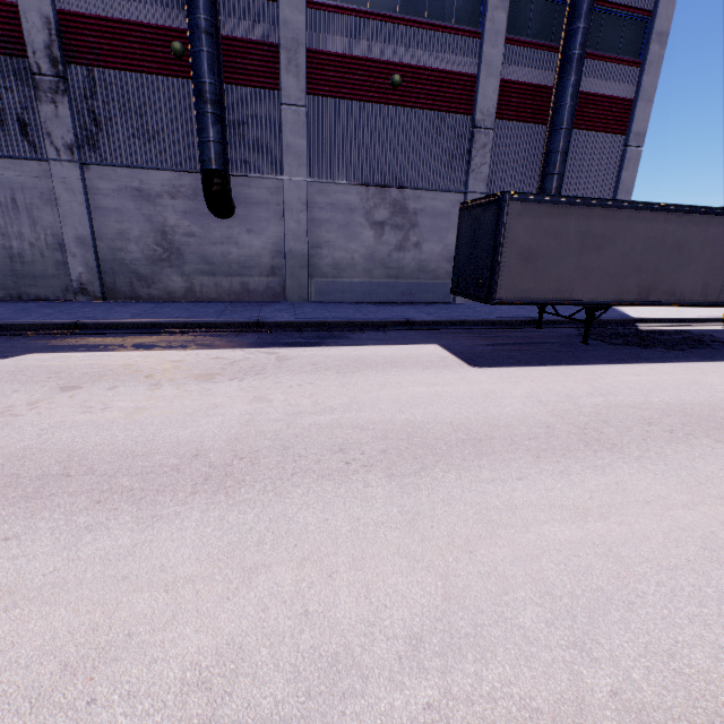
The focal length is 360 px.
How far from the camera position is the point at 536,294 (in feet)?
33.2

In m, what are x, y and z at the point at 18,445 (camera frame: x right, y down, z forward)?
(-4.32, 1.05, 4.55)

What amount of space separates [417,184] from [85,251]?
13.5m

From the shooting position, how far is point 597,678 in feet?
7.34

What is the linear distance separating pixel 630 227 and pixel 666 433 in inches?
285

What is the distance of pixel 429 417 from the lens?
5.71m

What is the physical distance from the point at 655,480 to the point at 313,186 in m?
14.7

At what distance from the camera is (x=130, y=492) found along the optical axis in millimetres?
3754

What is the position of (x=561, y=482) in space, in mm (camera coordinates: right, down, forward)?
(2305, 1391, 4180)

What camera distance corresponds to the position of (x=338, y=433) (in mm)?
5113

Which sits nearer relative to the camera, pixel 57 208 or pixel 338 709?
pixel 338 709

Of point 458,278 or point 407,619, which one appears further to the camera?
point 458,278

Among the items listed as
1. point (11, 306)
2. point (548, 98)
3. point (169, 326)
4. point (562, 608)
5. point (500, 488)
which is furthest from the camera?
point (548, 98)

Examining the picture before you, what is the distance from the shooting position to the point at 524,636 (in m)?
2.47

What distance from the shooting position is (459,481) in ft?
13.6

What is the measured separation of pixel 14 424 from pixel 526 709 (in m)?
6.61

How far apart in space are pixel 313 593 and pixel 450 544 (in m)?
1.26

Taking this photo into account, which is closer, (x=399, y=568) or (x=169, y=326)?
(x=399, y=568)

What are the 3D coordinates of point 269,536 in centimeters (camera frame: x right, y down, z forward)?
(-83, 157, 324)

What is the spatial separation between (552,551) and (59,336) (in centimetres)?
1211

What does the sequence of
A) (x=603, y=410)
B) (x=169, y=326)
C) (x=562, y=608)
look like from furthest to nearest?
(x=169, y=326) > (x=603, y=410) > (x=562, y=608)

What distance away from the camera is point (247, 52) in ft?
43.1

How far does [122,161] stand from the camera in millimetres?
13266
